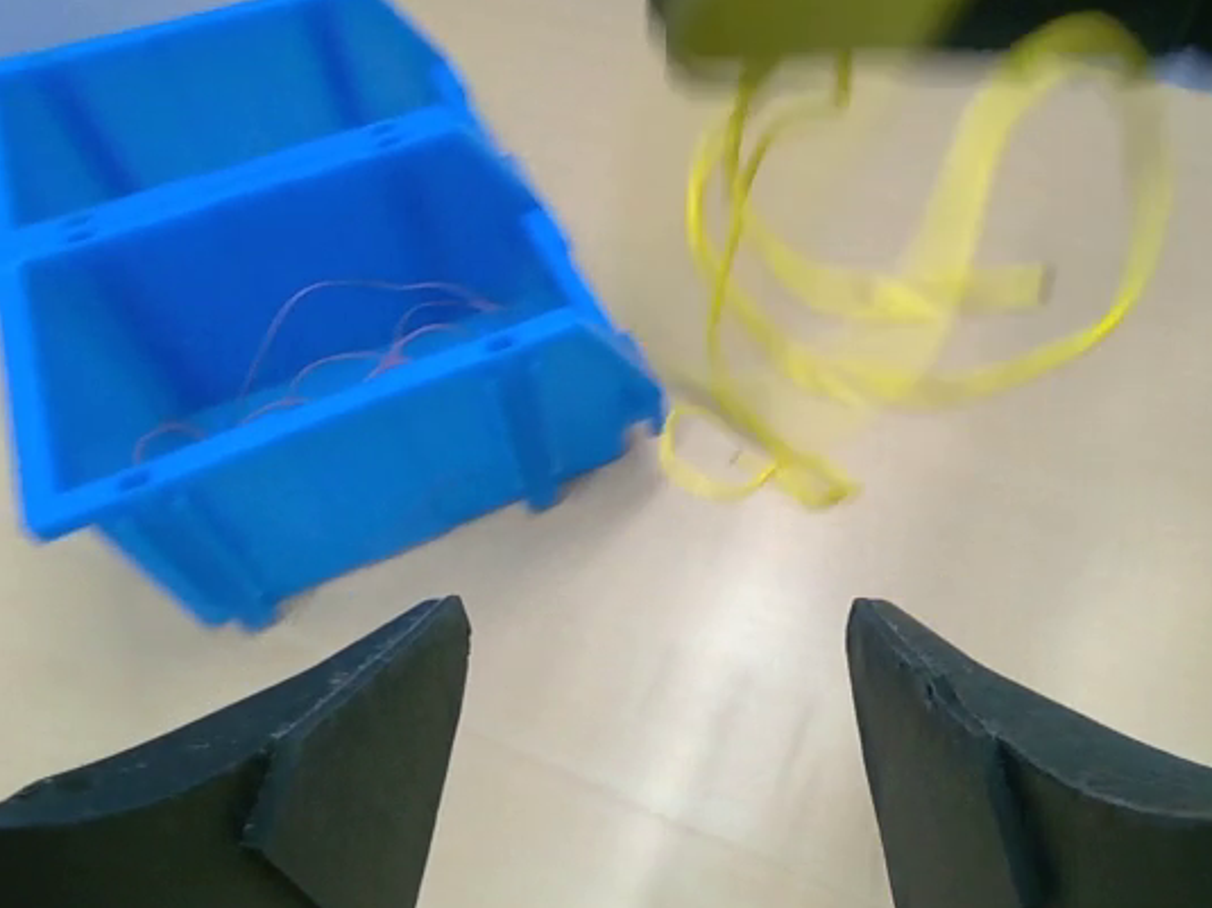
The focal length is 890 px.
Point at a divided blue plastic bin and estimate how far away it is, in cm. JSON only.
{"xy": [370, 401], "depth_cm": 32.0}
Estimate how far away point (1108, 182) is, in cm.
56.0
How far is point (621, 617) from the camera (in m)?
0.396
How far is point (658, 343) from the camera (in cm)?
48.5
